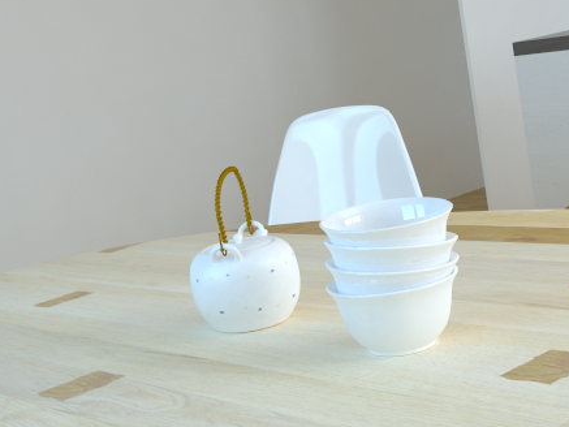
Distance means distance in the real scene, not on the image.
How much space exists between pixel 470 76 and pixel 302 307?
10.3ft

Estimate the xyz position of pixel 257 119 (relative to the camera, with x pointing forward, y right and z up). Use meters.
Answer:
(5.61, -0.13, 0.46)

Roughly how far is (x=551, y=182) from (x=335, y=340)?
2111 millimetres

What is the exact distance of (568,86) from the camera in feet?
10.7

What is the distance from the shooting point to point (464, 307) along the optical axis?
1446 mm

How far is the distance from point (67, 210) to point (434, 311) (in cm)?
383

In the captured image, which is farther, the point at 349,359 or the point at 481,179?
the point at 481,179

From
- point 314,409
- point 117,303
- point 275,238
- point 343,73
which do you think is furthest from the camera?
point 343,73

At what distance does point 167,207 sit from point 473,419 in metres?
4.28

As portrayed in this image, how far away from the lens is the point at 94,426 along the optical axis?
1234mm

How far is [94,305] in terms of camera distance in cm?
184

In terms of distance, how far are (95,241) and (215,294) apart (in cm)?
362

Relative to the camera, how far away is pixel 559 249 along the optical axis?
65.7 inches

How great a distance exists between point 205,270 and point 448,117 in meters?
5.15

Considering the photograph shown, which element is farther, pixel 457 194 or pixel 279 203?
pixel 457 194

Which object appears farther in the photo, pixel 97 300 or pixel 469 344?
pixel 97 300

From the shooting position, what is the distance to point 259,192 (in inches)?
221

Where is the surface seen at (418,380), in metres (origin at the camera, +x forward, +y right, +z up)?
(1.20, 0.14, -0.17)

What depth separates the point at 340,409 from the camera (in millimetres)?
1152

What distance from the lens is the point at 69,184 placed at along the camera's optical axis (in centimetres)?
494

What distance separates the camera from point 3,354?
5.31 feet

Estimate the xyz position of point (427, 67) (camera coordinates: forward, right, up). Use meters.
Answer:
(6.39, 0.80, 0.81)

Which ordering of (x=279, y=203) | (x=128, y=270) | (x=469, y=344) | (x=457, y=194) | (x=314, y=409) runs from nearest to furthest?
(x=314, y=409) < (x=469, y=344) < (x=128, y=270) < (x=279, y=203) < (x=457, y=194)
